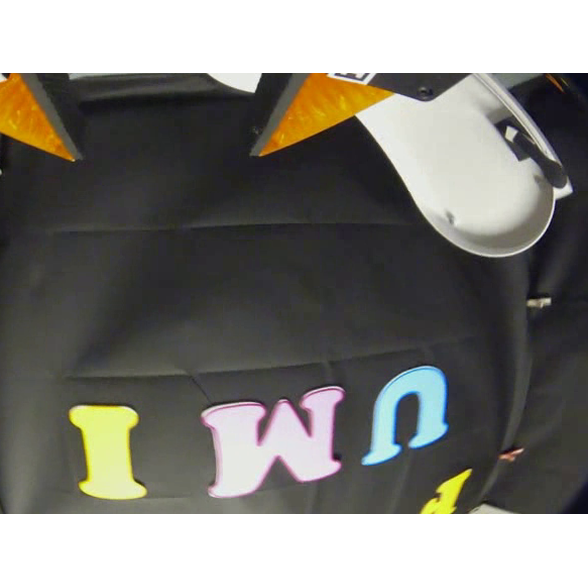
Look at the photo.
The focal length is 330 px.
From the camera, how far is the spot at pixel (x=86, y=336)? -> ~25.3 in
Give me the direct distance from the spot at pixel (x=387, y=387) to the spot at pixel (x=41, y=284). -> ~38.8 in
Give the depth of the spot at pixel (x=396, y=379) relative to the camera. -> ~36.9 in
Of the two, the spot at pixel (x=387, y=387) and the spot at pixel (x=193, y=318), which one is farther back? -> the spot at pixel (x=387, y=387)
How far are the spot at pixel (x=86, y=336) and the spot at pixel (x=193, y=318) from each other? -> ~10.2 in
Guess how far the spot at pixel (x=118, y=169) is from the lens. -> ~26.2 in
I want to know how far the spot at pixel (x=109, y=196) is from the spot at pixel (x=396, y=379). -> ~38.2 in
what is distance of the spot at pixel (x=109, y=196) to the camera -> ~26.0 in
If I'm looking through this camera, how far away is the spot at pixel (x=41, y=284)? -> ~23.7 in
